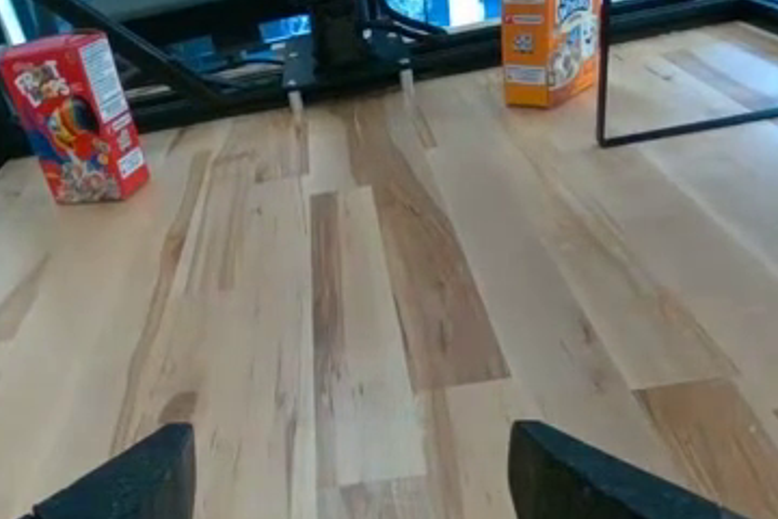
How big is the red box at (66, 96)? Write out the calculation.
Actual size ≈ 12.5 cm
Edges: (48, 38), (99, 199)
Size in the image = √((99 − 48)² + (199 − 38)²) = 169 px
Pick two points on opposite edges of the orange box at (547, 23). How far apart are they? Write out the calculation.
Actual size ≈ 7.7 cm
Edges: (502, 23), (597, 23)
Size in the image = 597 − 502 = 95 px
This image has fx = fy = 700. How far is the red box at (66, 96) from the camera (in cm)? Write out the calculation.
Distance = focal length × actual size / size in the image = 700 × 12.5 / 169 = 51.8 cm
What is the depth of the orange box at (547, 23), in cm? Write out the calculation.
Distance = focal length × actual size / size in the image = 700 × 7.7 / 95 = 56.7 cm
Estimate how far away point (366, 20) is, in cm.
66.5
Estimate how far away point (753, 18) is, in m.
0.637
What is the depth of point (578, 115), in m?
0.535
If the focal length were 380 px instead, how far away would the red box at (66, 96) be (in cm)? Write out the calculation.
Distance = focal length × actual size / size in the image = 380 × 12.5 / 169 = 28.1 cm
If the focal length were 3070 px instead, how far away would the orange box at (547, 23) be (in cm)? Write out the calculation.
Distance = focal length × actual size / size in the image = 3070 × 7.7 / 95 = 248.8 cm
